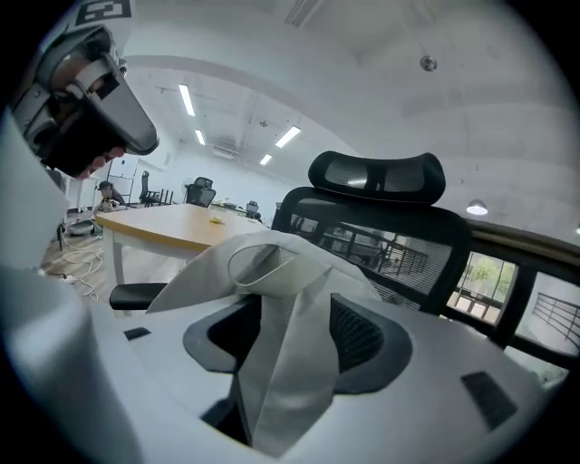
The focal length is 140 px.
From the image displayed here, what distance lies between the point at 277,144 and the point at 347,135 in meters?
2.66

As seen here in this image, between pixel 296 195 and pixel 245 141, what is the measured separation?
5954mm

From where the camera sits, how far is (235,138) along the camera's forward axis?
470.5 cm

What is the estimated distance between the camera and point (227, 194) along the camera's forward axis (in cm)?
546.6

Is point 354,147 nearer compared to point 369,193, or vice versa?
point 369,193

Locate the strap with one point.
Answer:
(285, 362)

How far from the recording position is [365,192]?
0.33m

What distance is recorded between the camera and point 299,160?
5.41 m

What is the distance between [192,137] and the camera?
4.61 meters

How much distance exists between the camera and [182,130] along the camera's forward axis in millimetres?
4151

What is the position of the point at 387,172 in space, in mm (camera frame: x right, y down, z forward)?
(268, -157, 326)

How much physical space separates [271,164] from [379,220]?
20.259ft

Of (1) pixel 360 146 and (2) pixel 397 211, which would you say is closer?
(2) pixel 397 211

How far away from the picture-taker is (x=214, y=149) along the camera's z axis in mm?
5027

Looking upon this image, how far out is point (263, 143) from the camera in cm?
483.1

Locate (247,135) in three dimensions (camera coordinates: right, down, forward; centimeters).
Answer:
(-168.1, -349.2, 443.7)

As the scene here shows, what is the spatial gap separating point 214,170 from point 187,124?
2.25 m

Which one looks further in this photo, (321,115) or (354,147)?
(354,147)
